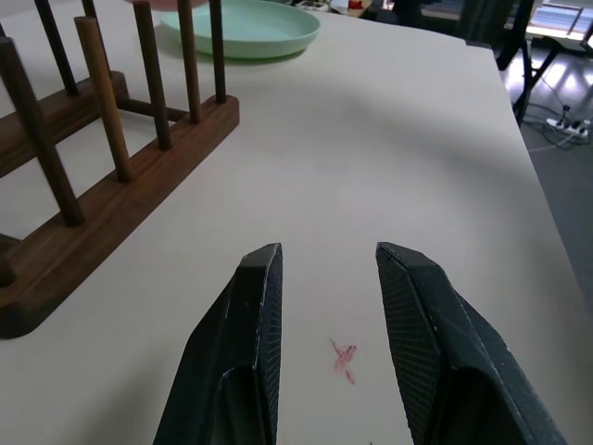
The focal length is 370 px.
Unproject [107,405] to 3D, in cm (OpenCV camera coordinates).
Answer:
(-6.7, 6.5, 12.8)

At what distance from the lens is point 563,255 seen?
214 millimetres

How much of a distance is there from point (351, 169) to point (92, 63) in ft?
0.55

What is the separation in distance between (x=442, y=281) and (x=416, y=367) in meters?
0.02

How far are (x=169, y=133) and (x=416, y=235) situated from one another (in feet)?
0.52

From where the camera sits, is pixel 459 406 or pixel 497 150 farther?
pixel 497 150

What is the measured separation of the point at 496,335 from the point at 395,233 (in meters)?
0.15

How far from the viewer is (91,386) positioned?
0.437 feet

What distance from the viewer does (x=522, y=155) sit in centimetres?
30.2

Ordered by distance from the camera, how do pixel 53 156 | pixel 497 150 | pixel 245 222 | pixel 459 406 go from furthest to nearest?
pixel 497 150
pixel 245 222
pixel 53 156
pixel 459 406

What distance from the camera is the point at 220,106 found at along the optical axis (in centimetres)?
27.1

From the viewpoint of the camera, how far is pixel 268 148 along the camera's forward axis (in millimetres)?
270

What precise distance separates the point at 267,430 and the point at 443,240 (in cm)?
17.6

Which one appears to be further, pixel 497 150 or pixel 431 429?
pixel 497 150

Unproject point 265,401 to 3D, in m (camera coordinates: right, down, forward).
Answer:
(-0.005, 0.029, 0.060)

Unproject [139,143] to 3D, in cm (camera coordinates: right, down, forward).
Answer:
(-11.2, -5.8, 26.0)

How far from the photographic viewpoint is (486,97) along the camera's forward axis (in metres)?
0.39

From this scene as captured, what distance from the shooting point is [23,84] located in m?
0.13

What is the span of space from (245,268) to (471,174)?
243mm

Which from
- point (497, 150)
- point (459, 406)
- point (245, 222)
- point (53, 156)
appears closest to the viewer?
point (459, 406)

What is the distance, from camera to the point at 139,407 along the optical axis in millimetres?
129

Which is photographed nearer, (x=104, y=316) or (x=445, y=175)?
(x=104, y=316)

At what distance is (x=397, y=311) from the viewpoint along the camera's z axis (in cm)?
8.2
